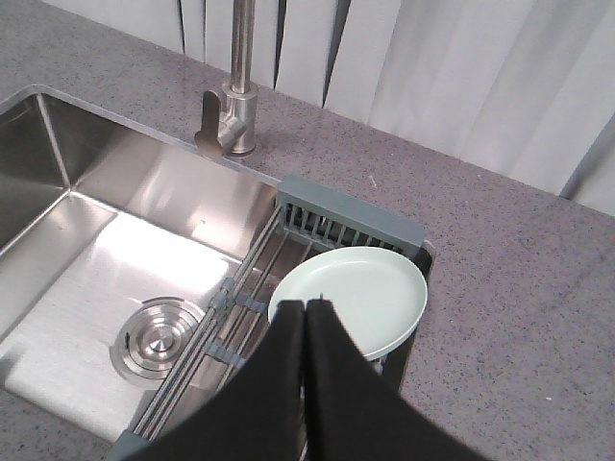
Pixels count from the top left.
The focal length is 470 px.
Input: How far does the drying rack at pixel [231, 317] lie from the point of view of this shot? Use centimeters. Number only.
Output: 55.6
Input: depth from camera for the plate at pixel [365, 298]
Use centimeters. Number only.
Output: 56.1
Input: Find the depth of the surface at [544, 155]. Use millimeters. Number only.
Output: 639
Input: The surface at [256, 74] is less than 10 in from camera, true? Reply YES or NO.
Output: NO.
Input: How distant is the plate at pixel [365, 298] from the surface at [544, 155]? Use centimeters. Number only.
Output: 31.5
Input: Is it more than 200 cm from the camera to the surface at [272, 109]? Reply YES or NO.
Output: NO.
